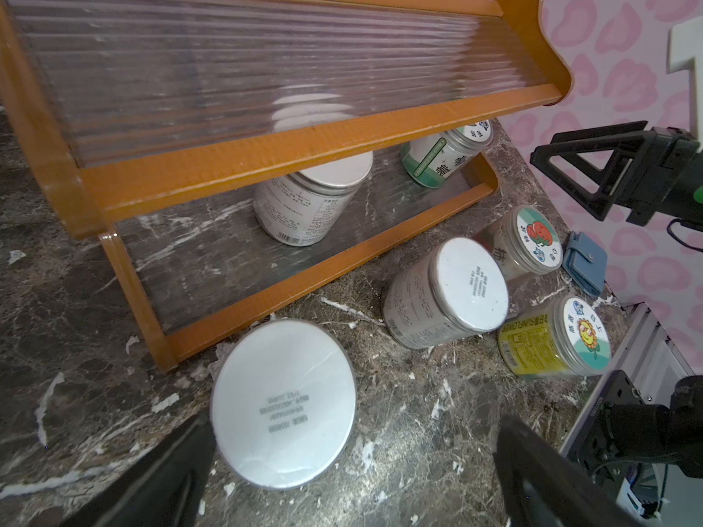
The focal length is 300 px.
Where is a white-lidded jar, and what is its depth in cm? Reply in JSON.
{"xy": [445, 301], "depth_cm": 24.9}
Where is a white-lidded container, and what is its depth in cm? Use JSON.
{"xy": [284, 390], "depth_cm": 17.0}
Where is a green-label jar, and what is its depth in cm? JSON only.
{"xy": [433, 156], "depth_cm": 37.9}
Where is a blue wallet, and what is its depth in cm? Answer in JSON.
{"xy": [586, 257], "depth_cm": 52.8}
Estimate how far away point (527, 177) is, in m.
0.58
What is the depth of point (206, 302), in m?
0.26
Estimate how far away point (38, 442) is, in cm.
19.1
